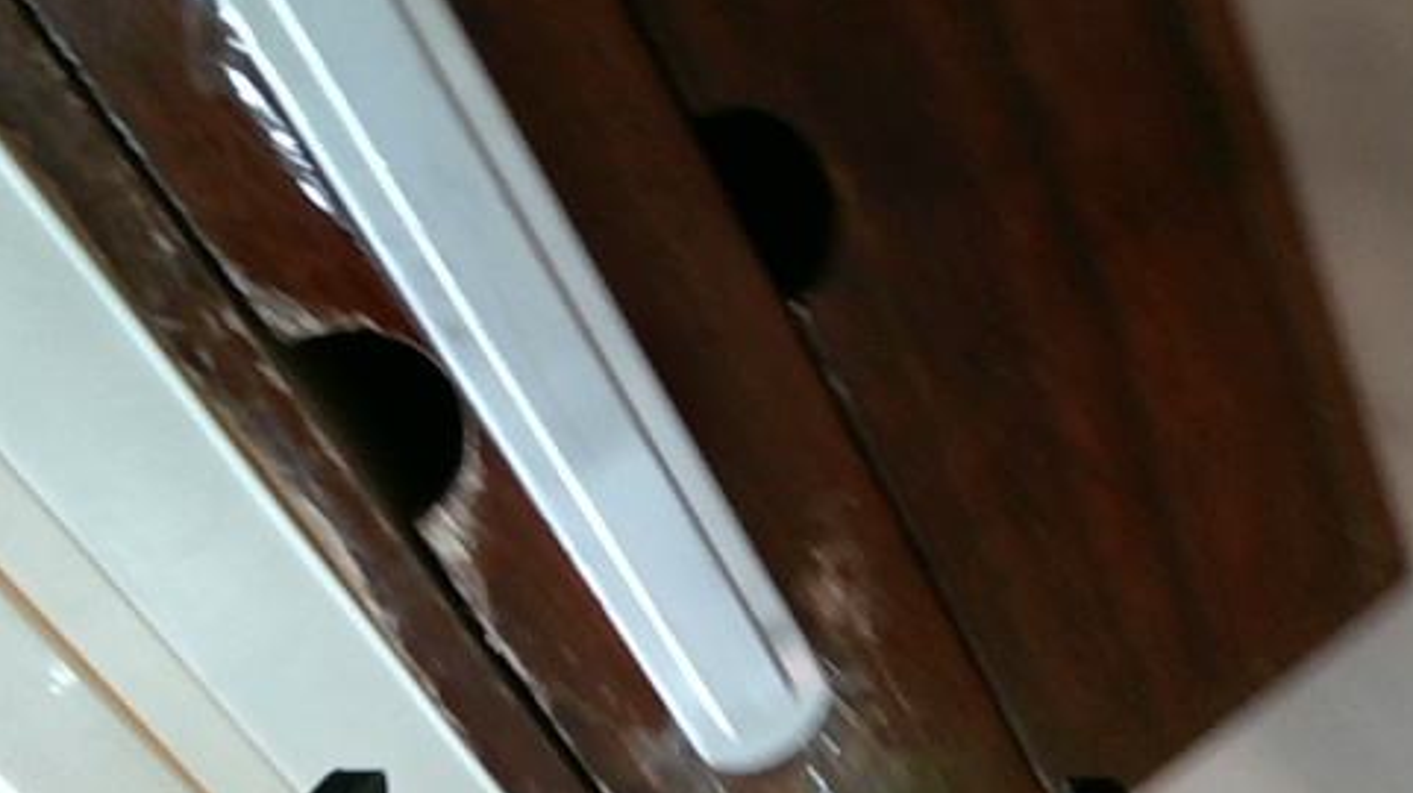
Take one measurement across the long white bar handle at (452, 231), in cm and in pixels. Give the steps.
Real size ≈ 2.9 cm
Endpoints: (390, 271), (541, 176)
Size in pixels = √((541 − 390)² + (271 − 176)²) = 178 px
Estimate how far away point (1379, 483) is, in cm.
29.6
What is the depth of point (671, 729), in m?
0.236
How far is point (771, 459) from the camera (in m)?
0.230
